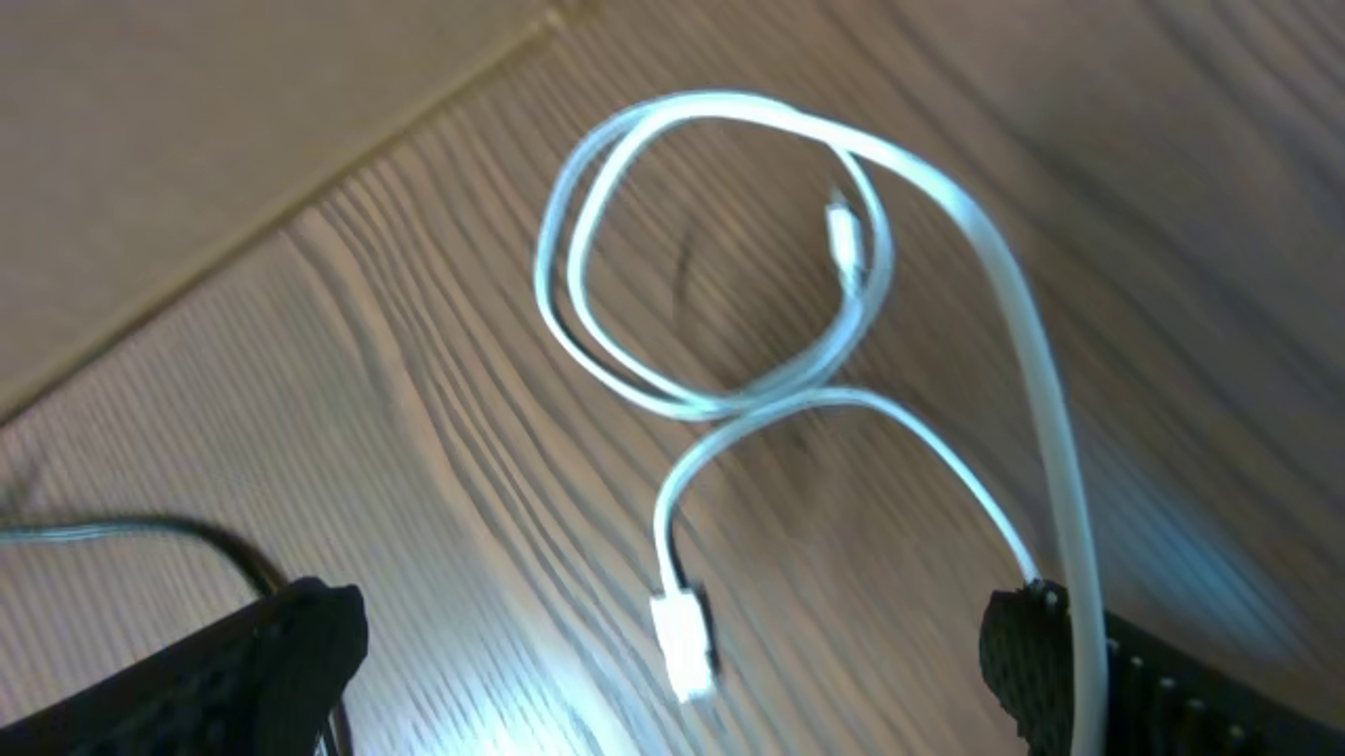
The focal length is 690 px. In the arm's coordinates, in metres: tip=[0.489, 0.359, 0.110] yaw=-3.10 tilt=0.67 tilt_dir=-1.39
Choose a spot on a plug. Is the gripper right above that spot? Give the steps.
Plug: pixel (679, 612)
Going straight down, the gripper lands at: (712, 568)
Offset right in the image ≈ -0.010 m
Offset up in the image ≈ -0.013 m
Image right, in the arm's axes = (cos(yaw), sin(yaw)) = (cos(-3.10), sin(-3.10)) = (-0.999, -0.042)
Image up, in the arm's axes = (-sin(yaw), cos(yaw)) = (0.042, -0.999)
Move = offset right · image right + offset up · image up = -0.010 · (-0.999, -0.042) + (-0.013) · (0.042, -0.999) = (0.009, 0.013) m
Target = tip + move = (0.489, 0.359) + (0.009, 0.013) = (0.498, 0.372) m
Length of the move = √(0.009² + 0.013²) = 0.016 m
Lined up (within 0.02 m)? 0.016 < 0.02, so yes
